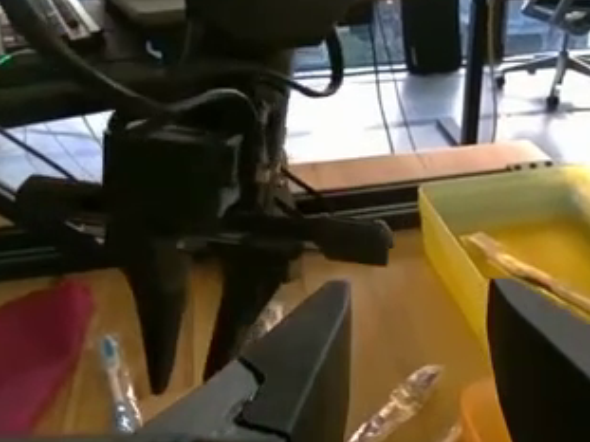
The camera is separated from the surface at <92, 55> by 97.1 centimeters.
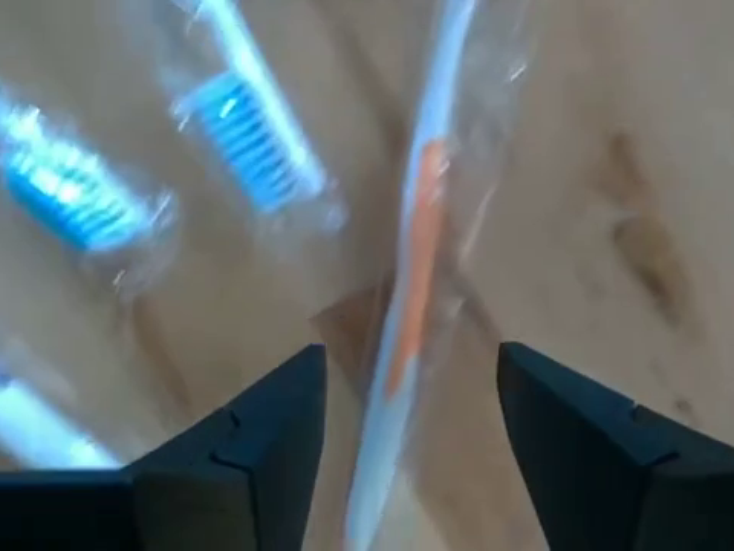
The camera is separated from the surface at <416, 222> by 11.8 centimeters.
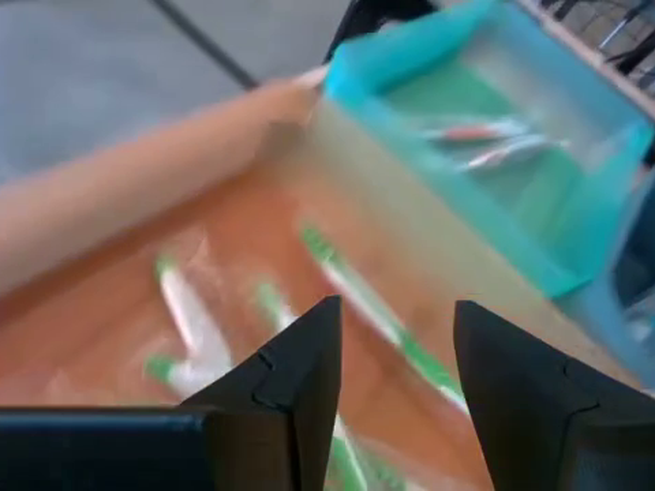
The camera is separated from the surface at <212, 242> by 22.3 centimeters.
